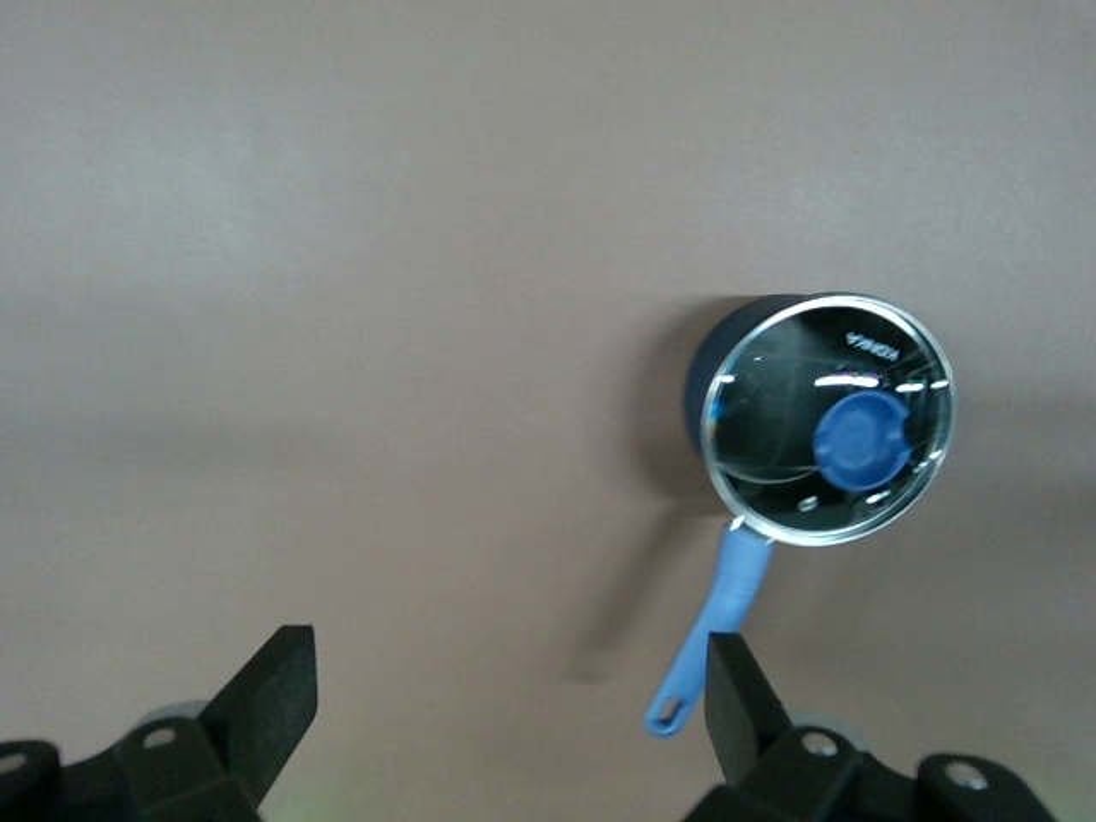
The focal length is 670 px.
Grasp planning: width of the blue knob at <858, 446>?
58 millimeters.
From this vantage point, how far off is the blue knob at <858, 446>?
406 millimeters.
